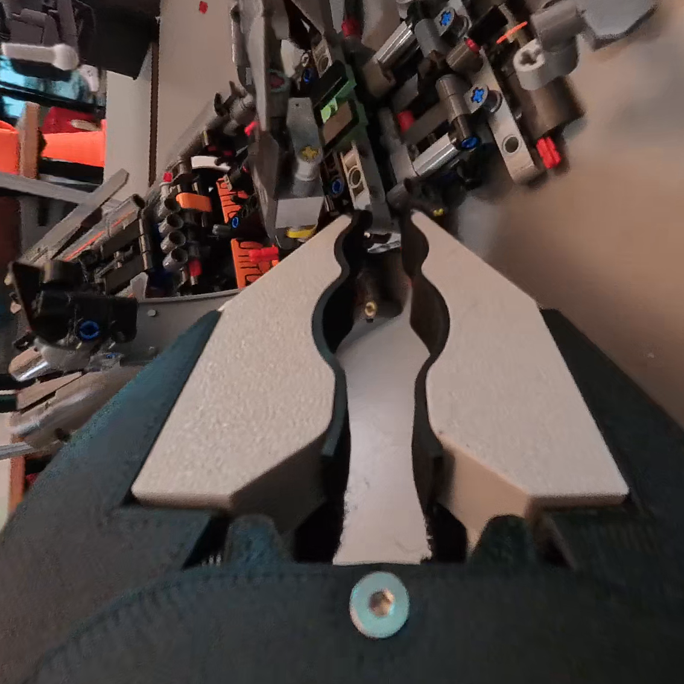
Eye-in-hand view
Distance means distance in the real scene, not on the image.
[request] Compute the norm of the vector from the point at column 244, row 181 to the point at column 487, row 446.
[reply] 165 millimeters.
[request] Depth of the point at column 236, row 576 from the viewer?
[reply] 57 millimeters.
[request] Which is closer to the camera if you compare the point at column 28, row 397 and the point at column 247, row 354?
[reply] The point at column 247, row 354.
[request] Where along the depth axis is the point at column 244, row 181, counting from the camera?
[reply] 200 millimeters.
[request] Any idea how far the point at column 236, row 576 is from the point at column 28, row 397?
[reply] 243 millimeters.
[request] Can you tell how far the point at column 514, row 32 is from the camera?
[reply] 125 millimeters.
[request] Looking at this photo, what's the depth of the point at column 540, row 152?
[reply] 128 millimeters.
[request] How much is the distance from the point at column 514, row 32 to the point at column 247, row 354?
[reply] 119 millimeters.
